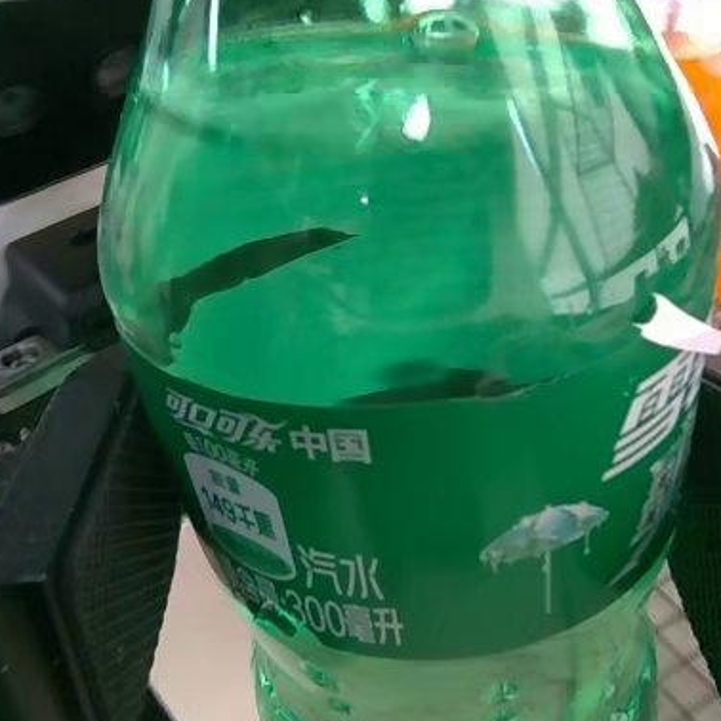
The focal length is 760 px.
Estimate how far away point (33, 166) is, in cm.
11.2
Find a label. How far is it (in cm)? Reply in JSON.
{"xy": [456, 527], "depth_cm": 6.0}
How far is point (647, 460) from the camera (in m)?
0.064
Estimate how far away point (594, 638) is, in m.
0.074
